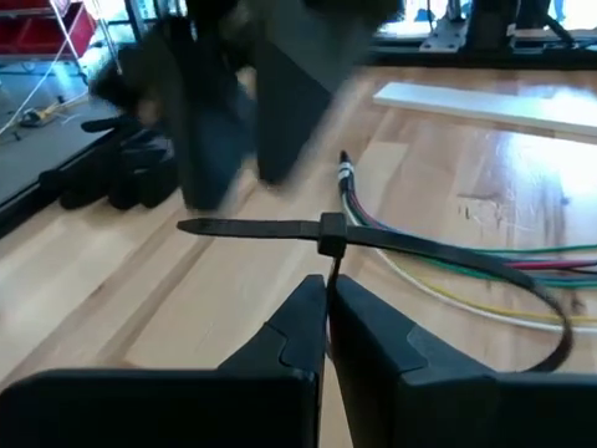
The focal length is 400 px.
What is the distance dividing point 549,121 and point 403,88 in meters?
0.163

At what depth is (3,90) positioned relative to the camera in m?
3.509

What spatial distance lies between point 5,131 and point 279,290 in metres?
3.506

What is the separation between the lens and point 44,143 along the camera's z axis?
2.665 meters

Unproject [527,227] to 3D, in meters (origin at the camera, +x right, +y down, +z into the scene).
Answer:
(0.162, 0.002, 0.291)

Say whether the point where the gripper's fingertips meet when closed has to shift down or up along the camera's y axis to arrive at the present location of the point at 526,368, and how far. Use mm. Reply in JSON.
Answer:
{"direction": "down", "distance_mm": 54}

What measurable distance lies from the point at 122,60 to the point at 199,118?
0.052 metres

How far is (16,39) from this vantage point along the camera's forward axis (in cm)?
332.4

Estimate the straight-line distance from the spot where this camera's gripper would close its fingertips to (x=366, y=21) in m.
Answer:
0.098

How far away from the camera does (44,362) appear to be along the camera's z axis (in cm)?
23.8

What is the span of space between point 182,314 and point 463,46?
0.503 meters

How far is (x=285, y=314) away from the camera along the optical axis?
8.0 centimetres

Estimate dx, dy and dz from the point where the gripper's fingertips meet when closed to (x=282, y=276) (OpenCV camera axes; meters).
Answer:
(-0.016, 0.016, 0.167)

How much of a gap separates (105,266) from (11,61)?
14.077 ft

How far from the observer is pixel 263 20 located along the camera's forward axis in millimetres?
125

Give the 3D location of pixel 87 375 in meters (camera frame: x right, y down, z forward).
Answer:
(-0.019, 0.014, 0.035)

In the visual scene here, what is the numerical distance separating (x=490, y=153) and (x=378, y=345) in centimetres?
35.5

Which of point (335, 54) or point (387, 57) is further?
point (387, 57)

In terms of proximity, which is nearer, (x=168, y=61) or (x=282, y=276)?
(x=168, y=61)

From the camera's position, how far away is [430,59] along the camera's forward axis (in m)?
0.554

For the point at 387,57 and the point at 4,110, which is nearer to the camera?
the point at 387,57

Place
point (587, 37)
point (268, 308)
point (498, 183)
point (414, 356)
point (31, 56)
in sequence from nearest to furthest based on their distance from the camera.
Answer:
1. point (414, 356)
2. point (268, 308)
3. point (498, 183)
4. point (587, 37)
5. point (31, 56)

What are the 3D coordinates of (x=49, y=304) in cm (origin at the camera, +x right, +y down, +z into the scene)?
(-17.8, 5.7, 27.8)

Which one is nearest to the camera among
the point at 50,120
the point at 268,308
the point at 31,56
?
the point at 268,308

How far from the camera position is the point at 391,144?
1.322ft

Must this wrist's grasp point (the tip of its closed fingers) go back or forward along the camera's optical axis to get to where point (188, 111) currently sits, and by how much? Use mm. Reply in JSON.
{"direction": "forward", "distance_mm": 37}

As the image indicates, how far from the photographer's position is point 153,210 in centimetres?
35.9
